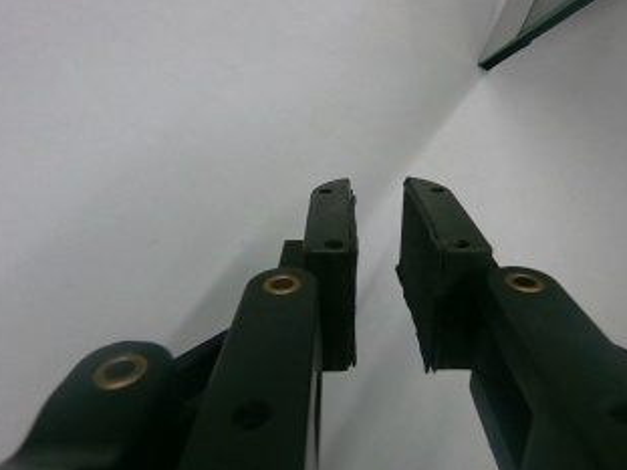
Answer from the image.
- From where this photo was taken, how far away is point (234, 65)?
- Roughly 164 mm
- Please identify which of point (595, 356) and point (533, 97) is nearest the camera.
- Point (595, 356)
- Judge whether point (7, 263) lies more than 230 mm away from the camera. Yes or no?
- No
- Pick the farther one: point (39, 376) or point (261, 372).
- Point (39, 376)
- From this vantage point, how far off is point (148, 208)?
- Roughly 135 mm
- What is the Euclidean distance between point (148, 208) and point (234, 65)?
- Roughly 65 mm
